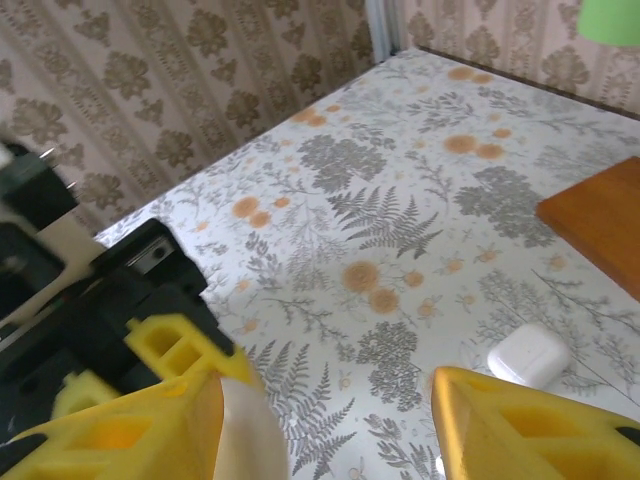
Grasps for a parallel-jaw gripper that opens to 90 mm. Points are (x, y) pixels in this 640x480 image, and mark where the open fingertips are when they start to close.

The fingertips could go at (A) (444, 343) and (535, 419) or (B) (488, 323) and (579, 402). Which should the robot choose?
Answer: B

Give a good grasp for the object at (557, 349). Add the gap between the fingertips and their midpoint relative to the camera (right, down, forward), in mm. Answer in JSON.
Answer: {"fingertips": [[494, 334], [565, 392]], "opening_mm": 66, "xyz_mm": [169, 101, 320]}

